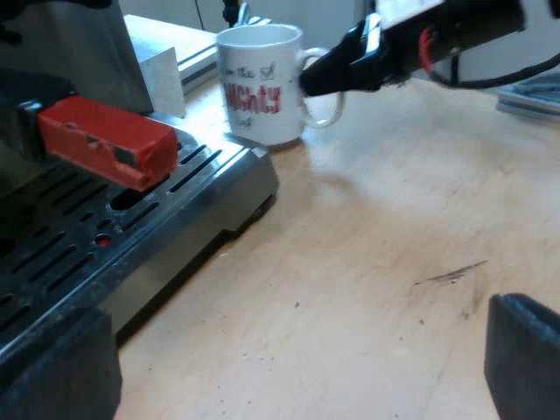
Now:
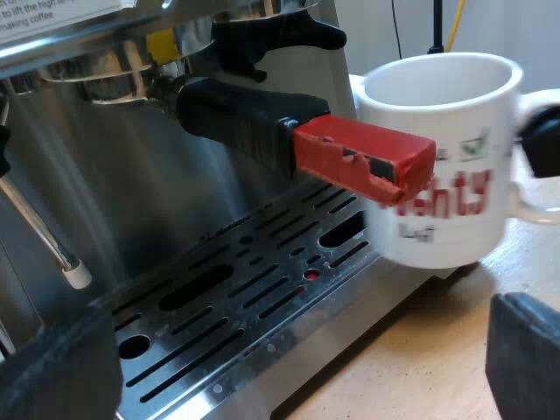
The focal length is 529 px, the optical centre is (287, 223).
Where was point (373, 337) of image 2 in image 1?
[171, 291]
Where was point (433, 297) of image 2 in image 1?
[226, 245]
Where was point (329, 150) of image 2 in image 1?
[74, 136]
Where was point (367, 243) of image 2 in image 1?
[157, 204]
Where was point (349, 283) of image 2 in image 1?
[140, 245]
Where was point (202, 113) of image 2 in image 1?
out of view
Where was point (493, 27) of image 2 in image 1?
out of view
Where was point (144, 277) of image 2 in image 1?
out of view
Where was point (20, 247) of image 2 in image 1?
out of view
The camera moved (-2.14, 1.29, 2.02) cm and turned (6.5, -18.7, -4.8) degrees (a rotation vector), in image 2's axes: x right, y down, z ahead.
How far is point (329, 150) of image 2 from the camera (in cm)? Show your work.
In image 1: (74, 136)
Lens distortion: small
Corrected for the turn = (74, 136) rotated by (-6.5, 18.7, 4.8) degrees = (263, 192)
Shift in x = 263 - 329 = -66 px
Pixels from centre = 263 - 287 = -24 px
Depth = (focal length * move right - pixels from centre * move ahead) / shift = (529 * (-2.14) - (-24) * 2.02) / (-66) = (-1132.06 - (-48.48)) / (-66) = -1083.58 / (-66) = 16.4 cm
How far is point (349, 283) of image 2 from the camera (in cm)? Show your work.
In image 1: (140, 245)
Lens distortion: small
Corrected for the turn = (140, 245) rotated by (-6.5, 18.7, 4.8) degrees = (312, 299)
Shift in x = 312 - 349 = -37 px
Pixels from centre = 312 - 287 = 25 px
Depth = (focal length * move right - pixels from centre * move ahead) / shift = (529 * (-2.14) - 25 * 2.02) / (-37) = (-1132.06 - 50.5) / (-37) = -1182.56 / (-37) = 32.0 cm
